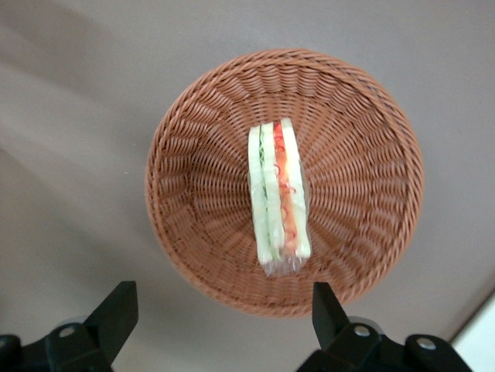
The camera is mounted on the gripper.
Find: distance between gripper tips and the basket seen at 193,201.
22.4cm away.

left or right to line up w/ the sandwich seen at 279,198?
Right, that's it.

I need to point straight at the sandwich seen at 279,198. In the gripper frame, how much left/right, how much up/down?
The gripper should go 4.0cm right and 2.7cm up.

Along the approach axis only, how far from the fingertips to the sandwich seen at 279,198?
Approximately 11.4cm.

